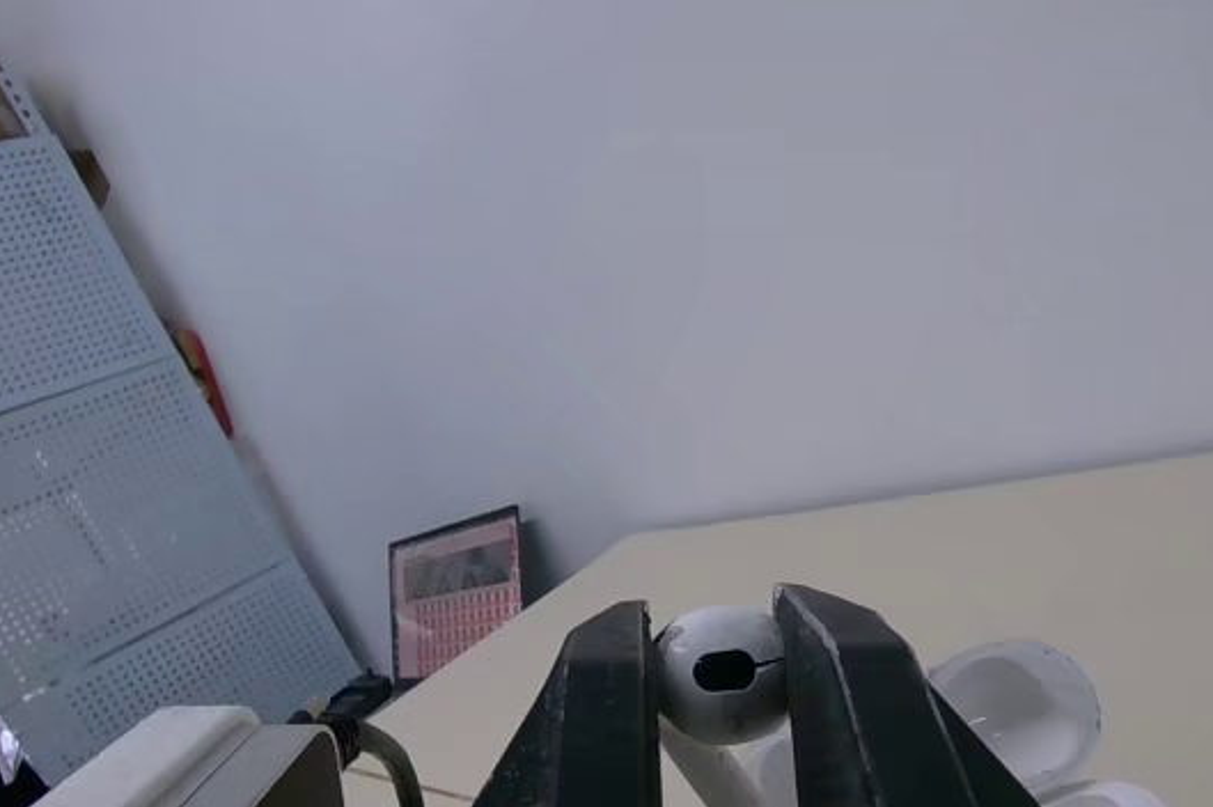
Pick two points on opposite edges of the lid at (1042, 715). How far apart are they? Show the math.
Actual size ~ 1.8 cm
Opposite edges: (979, 647), (1083, 760)
Size in the image = sqrt((1083 - 979)**2 + (760 - 647)**2) = 154 px
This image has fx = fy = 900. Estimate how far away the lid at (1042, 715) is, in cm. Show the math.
Depth = focal length * actual size / size in the image = 900 * 1.8 / 154 = 10.5 cm
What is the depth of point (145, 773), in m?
0.11
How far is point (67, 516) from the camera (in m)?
1.18
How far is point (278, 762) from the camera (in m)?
0.12
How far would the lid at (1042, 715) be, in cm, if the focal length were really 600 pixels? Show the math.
Depth = focal length * actual size / size in the image = 600 * 1.8 / 154 = 7.0 cm
